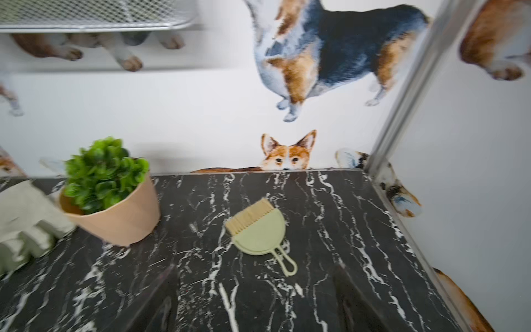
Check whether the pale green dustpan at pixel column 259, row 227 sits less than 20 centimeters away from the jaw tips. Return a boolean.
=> False
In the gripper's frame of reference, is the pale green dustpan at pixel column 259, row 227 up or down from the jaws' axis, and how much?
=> 19.0 centimeters down
